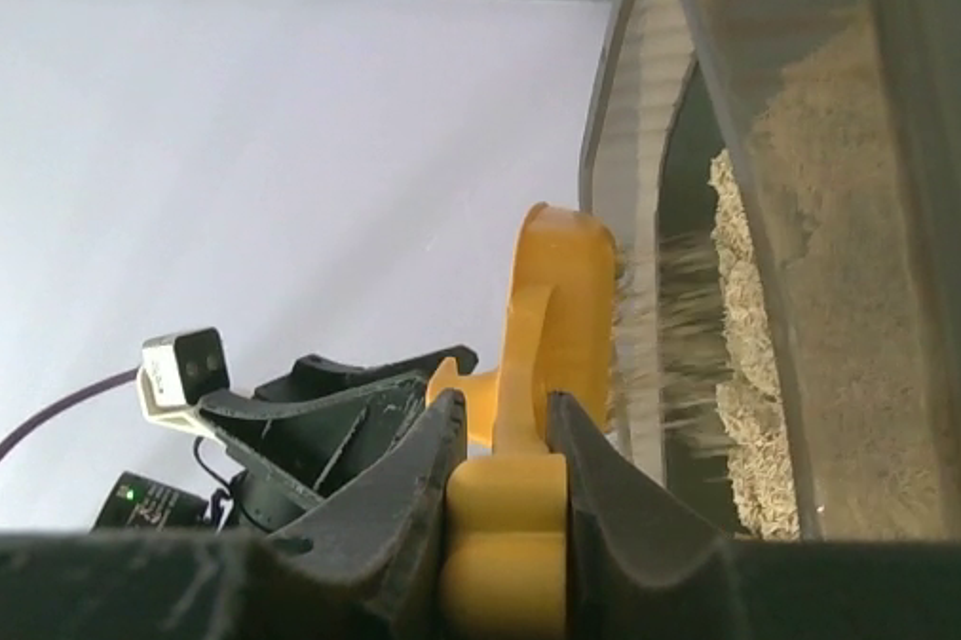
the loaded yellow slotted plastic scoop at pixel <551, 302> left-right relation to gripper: right
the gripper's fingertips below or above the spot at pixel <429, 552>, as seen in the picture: above
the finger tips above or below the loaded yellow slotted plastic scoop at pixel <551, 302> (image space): below
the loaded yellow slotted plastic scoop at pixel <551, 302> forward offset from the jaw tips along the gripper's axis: 54 mm
